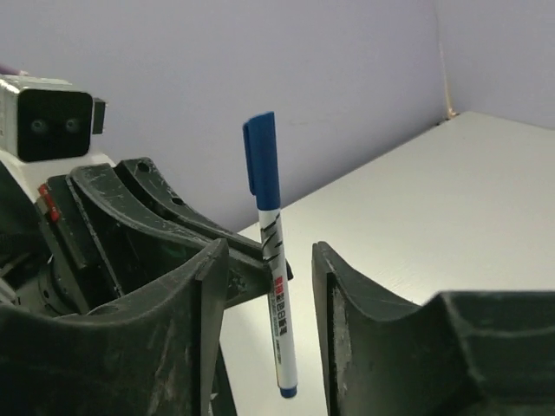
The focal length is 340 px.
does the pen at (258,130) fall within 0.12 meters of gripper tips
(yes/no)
yes

